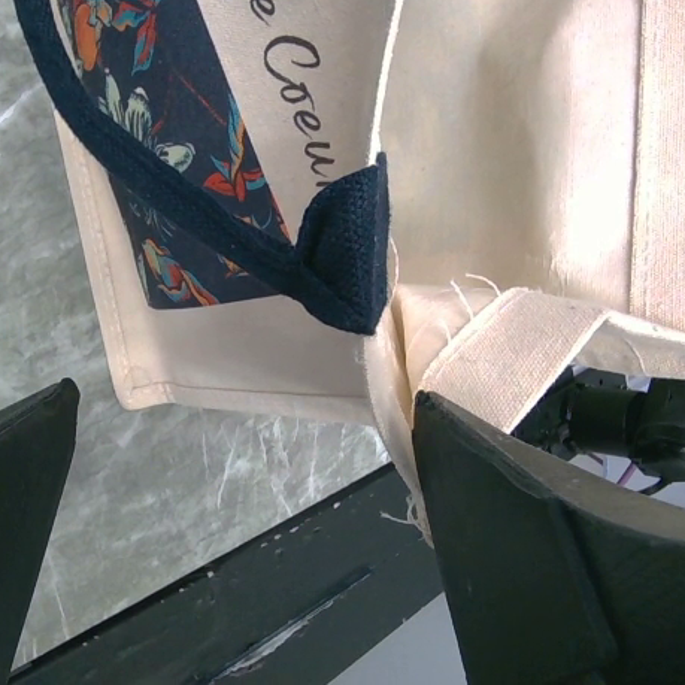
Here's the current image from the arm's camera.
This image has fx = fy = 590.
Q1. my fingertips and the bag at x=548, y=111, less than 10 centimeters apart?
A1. No.

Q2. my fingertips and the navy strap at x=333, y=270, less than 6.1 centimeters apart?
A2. Yes.

